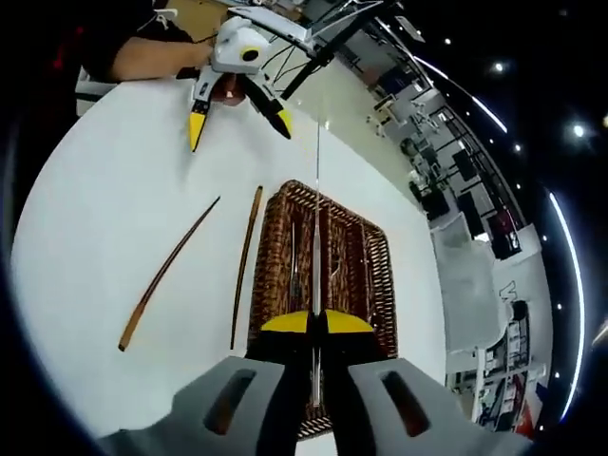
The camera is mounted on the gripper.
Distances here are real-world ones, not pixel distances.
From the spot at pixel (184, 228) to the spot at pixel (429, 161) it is 553.2 cm.
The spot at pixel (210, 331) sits 17.8 cm from the camera.
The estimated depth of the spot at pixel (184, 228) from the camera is 20.5 cm.
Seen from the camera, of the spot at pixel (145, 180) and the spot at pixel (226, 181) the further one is the spot at pixel (226, 181).
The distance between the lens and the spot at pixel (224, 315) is 19.7 cm.
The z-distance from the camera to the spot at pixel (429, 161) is 447.3 cm.
